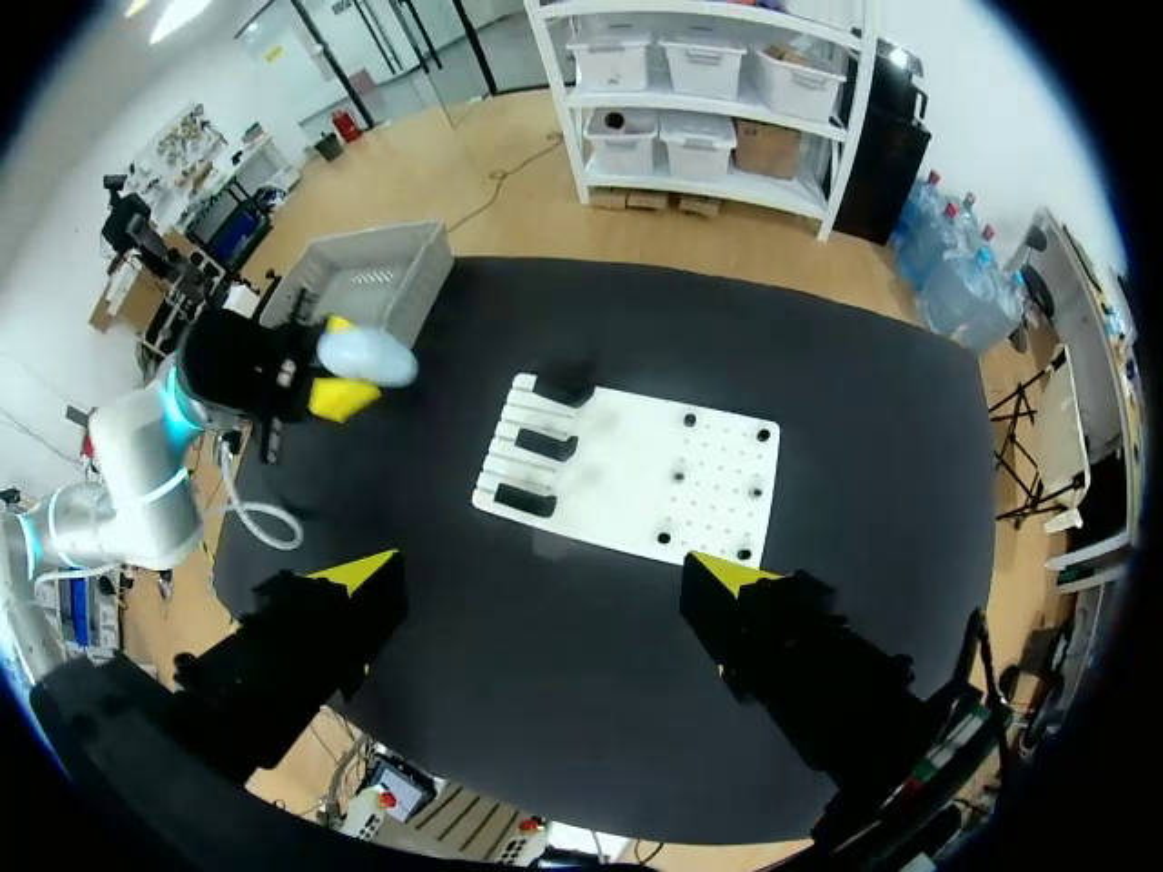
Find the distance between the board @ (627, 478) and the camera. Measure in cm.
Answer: 36.8 centimeters
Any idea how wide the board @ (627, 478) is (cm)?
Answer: 15.9 centimeters
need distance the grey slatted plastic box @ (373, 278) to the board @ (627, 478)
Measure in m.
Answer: 0.545 meters
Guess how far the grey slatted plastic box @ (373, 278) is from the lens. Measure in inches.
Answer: 23.1 inches
